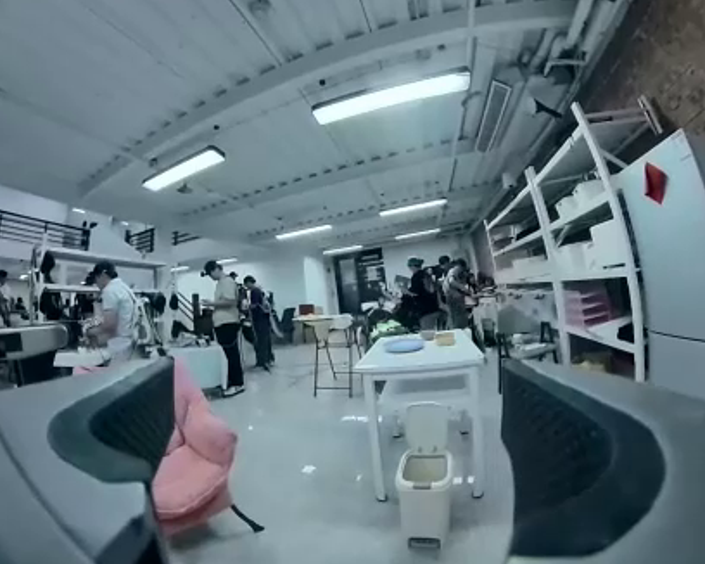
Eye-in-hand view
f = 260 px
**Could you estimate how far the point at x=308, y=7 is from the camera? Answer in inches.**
around 43.8 in

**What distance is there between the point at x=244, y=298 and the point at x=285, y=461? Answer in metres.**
around 2.295 m

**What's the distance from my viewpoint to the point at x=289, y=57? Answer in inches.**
around 59.4 in

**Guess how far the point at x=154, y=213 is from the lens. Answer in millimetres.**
around 3812 mm

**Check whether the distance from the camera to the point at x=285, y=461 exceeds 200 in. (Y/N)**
N

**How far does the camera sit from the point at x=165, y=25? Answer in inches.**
around 37.0 in

